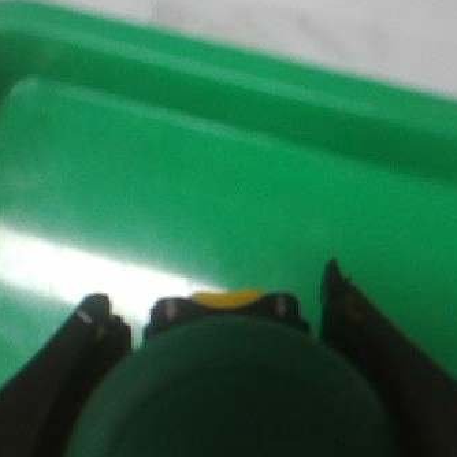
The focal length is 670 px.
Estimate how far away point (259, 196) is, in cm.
24.1
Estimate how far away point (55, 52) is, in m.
0.24
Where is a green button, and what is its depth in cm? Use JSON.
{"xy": [234, 411], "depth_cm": 7.3}
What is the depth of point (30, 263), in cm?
24.2
